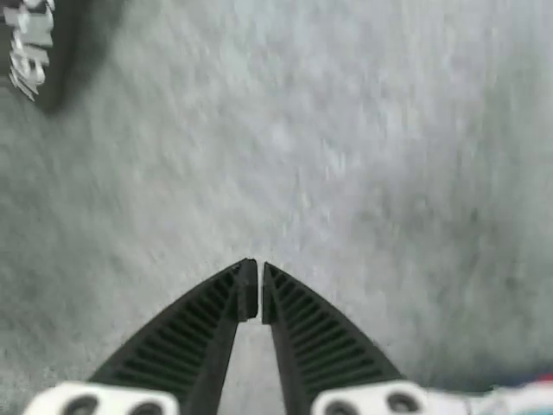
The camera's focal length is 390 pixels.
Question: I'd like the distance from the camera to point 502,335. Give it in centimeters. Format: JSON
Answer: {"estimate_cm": 26.1}

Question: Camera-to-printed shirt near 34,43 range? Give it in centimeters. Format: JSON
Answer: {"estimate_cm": 20.2}

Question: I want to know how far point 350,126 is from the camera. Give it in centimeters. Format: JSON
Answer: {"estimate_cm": 22.3}

